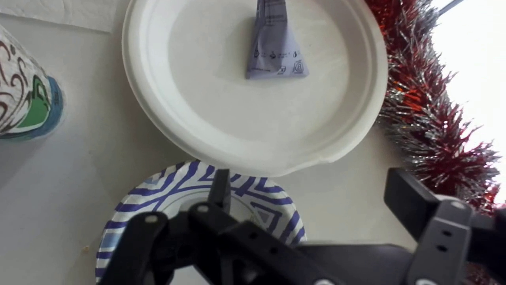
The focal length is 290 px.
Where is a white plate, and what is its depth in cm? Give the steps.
Location: (214, 107)
Opposite edges: (132, 88), (386, 88)
Size in the image = 386 − 132 = 254 px
Actual size ≈ 20.4 cm
Distance from the camera = focal length × actual size ÷ size in the image = 290 × 20.4 ÷ 254 = 23.3 cm
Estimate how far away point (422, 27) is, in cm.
27.2
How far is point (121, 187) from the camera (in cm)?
23.3
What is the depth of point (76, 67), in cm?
24.0
